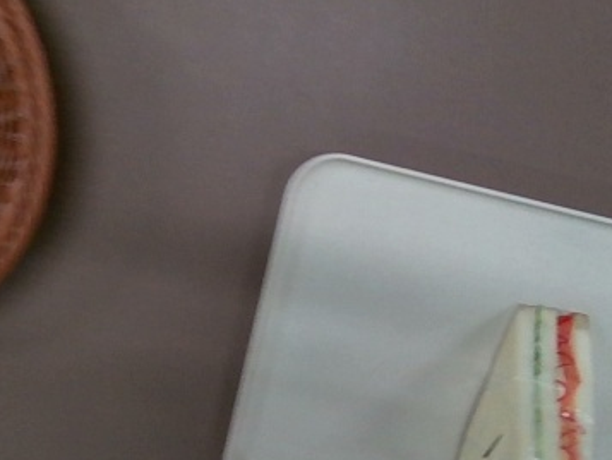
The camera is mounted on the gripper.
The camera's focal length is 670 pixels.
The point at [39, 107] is 58 mm above the table.
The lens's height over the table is 460 mm.
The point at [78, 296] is 0 mm above the table.
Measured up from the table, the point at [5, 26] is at 62 mm.
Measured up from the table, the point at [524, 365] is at 19 mm.
